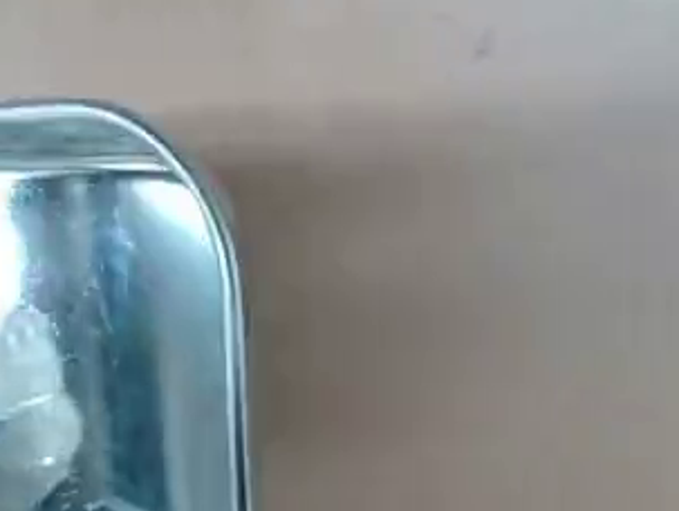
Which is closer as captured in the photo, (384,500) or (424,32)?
(424,32)

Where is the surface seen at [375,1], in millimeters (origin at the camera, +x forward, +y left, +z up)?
(340, -14, 98)

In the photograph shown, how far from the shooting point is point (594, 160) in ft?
1.123

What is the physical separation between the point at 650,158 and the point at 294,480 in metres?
0.202

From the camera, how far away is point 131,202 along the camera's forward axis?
0.497 feet

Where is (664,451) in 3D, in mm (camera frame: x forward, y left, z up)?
(363, -135, -82)

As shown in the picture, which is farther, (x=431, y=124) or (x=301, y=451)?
(x=301, y=451)

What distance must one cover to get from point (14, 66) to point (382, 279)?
7.00 inches

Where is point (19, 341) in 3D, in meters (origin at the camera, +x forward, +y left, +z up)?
(0.166, 0.062, -0.017)

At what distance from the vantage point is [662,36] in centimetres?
33.0

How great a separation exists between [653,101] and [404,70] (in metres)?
0.095

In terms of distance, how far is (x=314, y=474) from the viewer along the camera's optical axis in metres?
0.383

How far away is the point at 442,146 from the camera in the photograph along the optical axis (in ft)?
1.142

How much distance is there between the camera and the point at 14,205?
0.523ft

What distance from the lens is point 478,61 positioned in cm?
34.0

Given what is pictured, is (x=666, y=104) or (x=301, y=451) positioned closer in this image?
(x=666, y=104)

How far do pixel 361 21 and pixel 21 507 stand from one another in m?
0.235

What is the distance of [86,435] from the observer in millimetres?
163

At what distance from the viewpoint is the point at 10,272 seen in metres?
0.163

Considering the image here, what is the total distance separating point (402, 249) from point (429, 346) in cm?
4.3

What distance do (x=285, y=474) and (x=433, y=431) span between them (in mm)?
69
